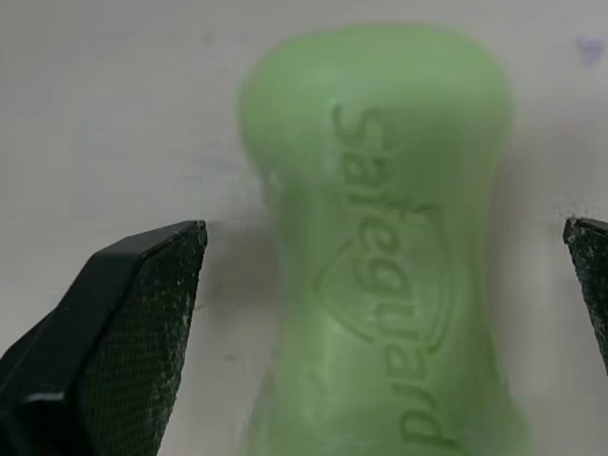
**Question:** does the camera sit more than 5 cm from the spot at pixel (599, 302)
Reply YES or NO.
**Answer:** YES

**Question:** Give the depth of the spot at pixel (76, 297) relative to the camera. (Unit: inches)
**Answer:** 2.7 in

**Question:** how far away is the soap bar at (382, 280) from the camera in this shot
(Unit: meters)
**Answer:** 0.081 m

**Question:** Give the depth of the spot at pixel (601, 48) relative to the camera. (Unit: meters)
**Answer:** 0.112 m

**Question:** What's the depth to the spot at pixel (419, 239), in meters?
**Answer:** 0.085 m

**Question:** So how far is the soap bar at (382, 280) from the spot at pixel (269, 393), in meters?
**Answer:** 0.029 m

